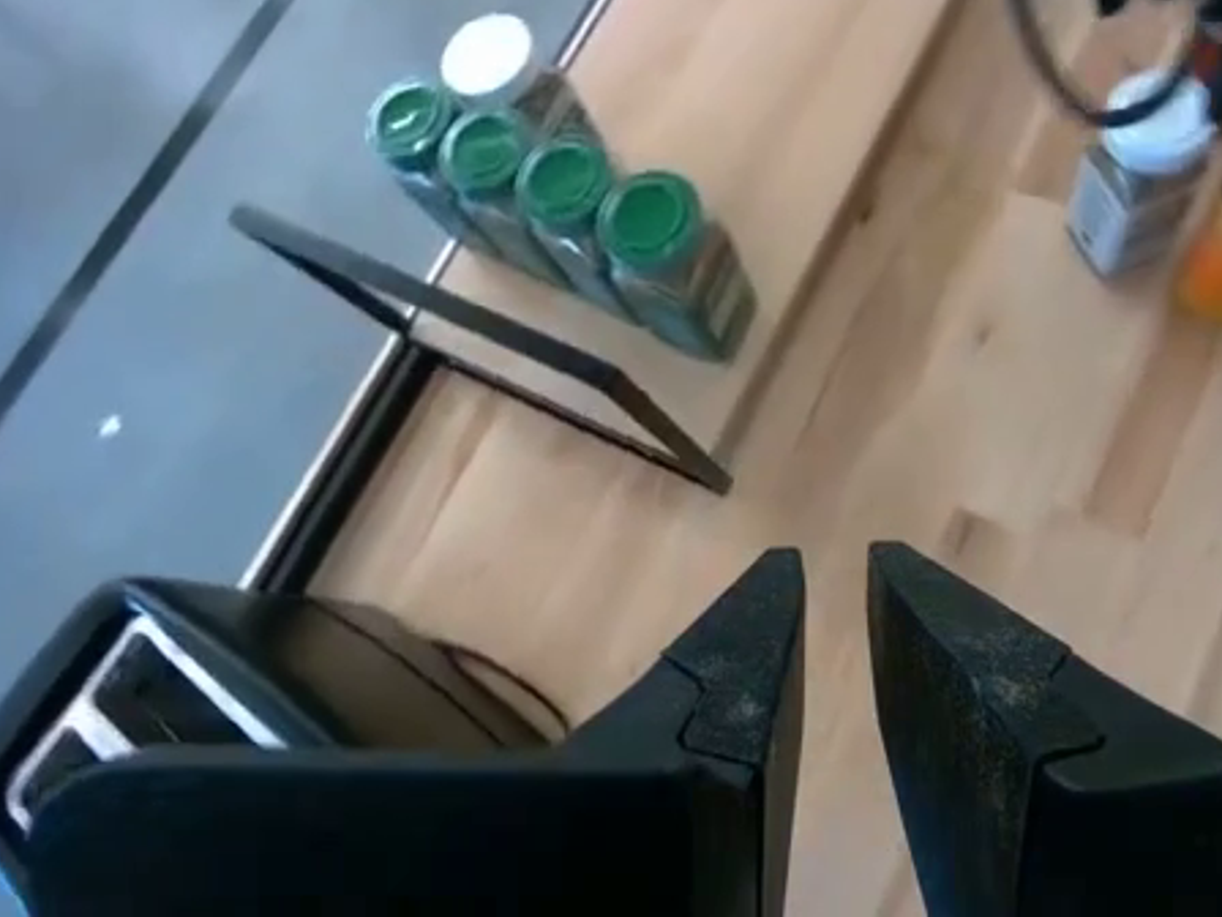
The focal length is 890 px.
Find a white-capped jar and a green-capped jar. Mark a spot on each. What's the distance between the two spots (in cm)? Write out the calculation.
White-capped jar: pixel (1138, 170), depth ≈ 38.1 cm
Green-capped jar: pixel (686, 285), depth ≈ 37.5 cm
Offset across the image ≈ 20.3 cm
Depth offset = 38.1 - 37.5 = 0.6 cm
Straight-line distance = √(offset across the image² + depth offset²) = √(20.3² + 0.6²) = 20.3 cm
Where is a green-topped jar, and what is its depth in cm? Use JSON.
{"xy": [568, 176], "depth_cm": 37.5}
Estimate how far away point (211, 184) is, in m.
1.70
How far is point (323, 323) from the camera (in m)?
1.54
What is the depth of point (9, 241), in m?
1.77
